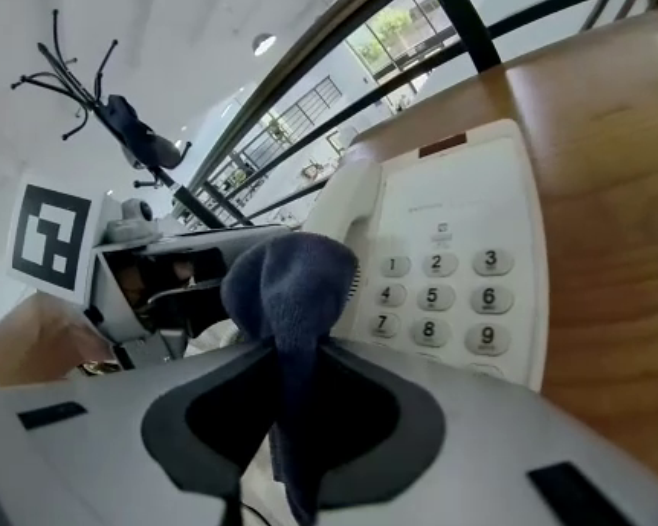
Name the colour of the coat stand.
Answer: Black
Which sits in front relative to the camera, pixel (x=417, y=256) or the white desk telephone seen at (x=461, y=264)?
Answer: white desk telephone seen at (x=461, y=264)
Estimate the distance between the camera and pixel (x=298, y=296). [millimetres] No need to be exact. Just the number.
Answer: 101
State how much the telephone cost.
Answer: Can't tell from the photo
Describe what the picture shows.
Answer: A gripper holds a dark blue cloth beside a white push-button telephone on a wooden surface, with a dark railing, a coat stand and a black-and-white square marker in the background.
